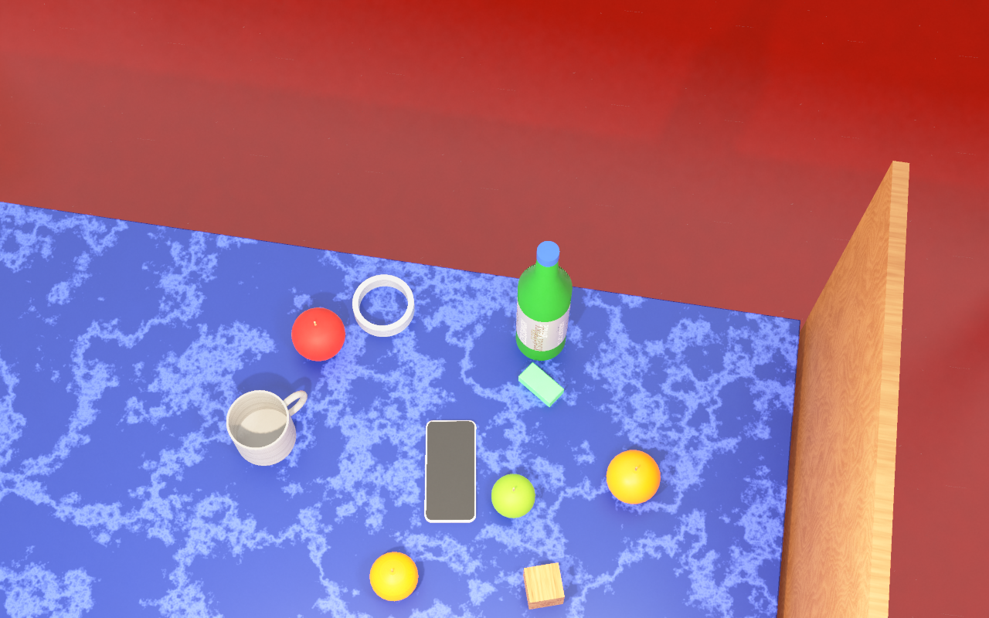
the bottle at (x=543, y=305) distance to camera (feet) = 6.1
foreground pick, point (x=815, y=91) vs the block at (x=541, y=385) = block at (x=541, y=385)
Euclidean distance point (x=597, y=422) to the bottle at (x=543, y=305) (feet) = 0.8
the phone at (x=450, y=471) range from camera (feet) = 6.5
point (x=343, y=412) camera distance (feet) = 6.6
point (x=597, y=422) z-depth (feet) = 6.6
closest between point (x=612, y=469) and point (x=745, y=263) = point (x=612, y=469)
